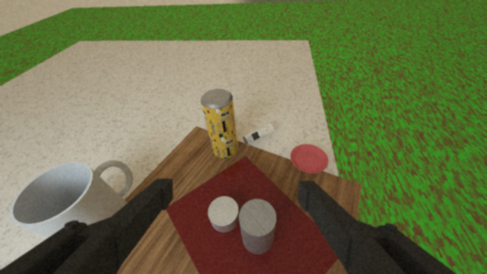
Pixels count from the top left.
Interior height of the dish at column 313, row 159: 9 mm
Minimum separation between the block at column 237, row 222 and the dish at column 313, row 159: 65 mm
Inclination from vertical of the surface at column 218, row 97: 90°
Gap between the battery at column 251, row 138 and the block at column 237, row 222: 50 mm
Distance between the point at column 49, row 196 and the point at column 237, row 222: 262 mm
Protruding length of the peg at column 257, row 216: 68 mm
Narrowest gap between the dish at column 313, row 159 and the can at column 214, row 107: 105 mm
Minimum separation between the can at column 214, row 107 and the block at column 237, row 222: 35 mm
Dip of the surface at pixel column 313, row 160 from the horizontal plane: 0°
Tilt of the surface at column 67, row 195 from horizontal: 90°
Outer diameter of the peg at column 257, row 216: 40 mm
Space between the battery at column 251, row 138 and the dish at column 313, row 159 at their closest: 63 mm
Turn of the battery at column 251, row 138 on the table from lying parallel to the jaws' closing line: 33°
